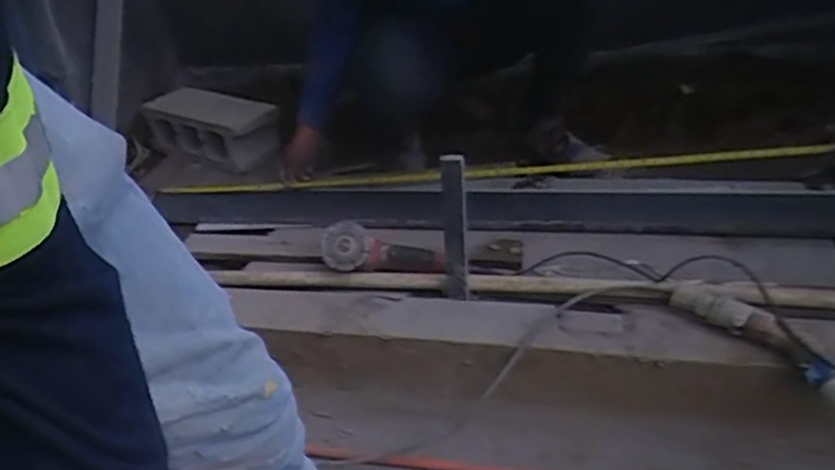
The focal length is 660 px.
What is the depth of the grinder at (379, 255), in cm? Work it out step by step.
Opposite edges: (321, 254), (442, 254)
Physical size ~ 24.6 cm
Apparent size = 442 - 321 = 121 px
Depth = focal length * physical size / apparent size = 660 * 24.6 / 121 = 134.2 cm
